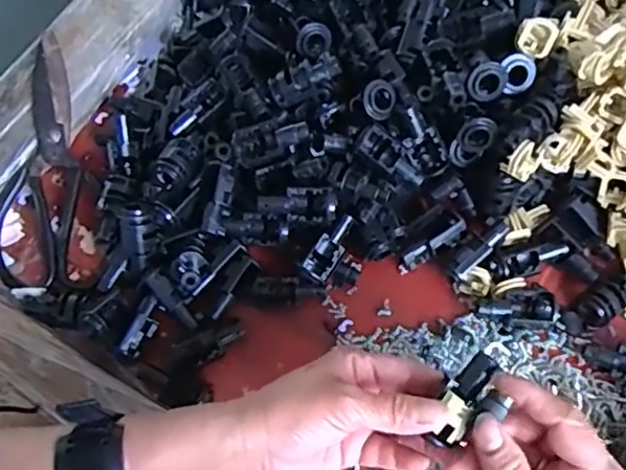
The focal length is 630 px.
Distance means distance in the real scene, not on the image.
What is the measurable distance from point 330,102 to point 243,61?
0.072 m

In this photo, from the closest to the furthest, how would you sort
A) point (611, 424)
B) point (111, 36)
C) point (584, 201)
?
point (611, 424) < point (584, 201) < point (111, 36)

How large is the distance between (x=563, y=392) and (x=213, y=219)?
269mm

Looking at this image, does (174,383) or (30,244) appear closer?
(174,383)

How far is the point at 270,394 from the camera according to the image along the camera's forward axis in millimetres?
323

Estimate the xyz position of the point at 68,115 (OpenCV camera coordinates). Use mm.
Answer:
(-193, -93, 499)

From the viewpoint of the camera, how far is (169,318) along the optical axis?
45.8 cm

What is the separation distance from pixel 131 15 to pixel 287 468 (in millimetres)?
393

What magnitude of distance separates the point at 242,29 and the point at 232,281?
7.71 inches

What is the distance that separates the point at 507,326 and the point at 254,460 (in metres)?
0.221

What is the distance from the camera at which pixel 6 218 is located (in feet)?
1.574

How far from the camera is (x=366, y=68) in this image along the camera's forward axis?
0.473 m

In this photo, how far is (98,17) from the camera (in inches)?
20.91

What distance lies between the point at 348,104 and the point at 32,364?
0.294 meters

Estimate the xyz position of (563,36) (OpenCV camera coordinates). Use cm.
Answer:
(17.3, -13.7, 45.8)

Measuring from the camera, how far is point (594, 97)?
444mm

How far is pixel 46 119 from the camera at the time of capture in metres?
0.492

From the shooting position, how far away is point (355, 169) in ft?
1.467

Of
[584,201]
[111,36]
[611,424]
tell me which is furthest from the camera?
[111,36]

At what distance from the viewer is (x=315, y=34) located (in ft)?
1.559

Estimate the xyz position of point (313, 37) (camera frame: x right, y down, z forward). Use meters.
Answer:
(0.000, -0.144, 0.476)

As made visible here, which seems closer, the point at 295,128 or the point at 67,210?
the point at 295,128

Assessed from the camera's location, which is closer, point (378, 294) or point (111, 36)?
point (378, 294)
